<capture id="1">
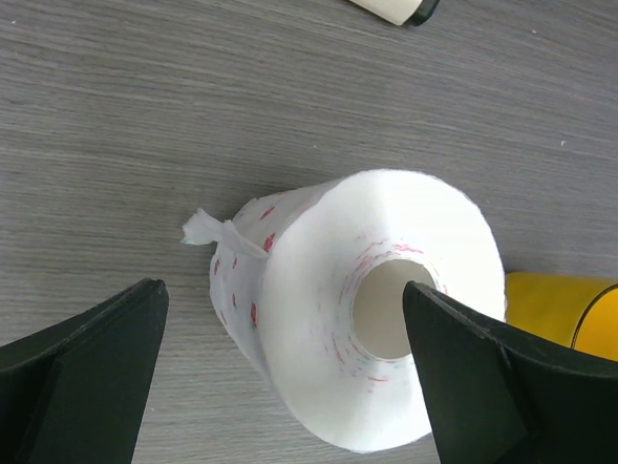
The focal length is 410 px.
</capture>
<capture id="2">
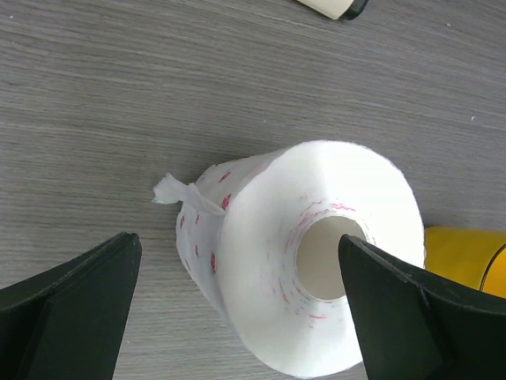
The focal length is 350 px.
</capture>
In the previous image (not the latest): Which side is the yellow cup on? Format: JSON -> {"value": "right"}
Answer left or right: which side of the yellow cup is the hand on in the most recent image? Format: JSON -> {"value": "left"}
